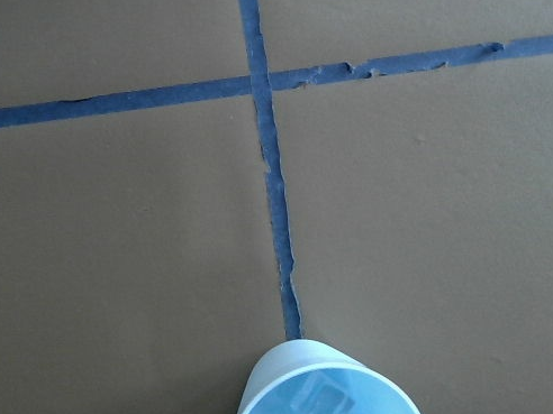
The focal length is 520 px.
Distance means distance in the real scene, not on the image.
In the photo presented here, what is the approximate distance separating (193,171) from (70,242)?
74 millimetres

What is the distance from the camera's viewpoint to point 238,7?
0.897 feet

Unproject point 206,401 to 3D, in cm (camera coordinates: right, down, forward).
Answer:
(-3.7, 10.2, 27.0)

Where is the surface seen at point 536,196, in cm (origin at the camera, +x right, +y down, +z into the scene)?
(14.0, -0.5, 28.5)

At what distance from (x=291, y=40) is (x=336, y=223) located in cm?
9.9

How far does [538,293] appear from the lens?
0.28m

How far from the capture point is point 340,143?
0.908ft

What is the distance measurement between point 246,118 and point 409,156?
89 mm

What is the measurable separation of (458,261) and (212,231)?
0.13 metres

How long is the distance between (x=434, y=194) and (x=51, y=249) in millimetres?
203

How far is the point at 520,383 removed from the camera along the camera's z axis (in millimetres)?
283

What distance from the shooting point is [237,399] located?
0.27 metres

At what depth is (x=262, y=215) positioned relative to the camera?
0.896 ft

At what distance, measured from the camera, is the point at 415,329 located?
0.28 m

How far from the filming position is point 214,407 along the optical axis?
0.885 ft

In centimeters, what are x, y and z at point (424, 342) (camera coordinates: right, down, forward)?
(7.9, 7.3, 27.9)

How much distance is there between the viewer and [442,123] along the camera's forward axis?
0.28 metres

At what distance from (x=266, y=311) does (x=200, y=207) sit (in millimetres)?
65
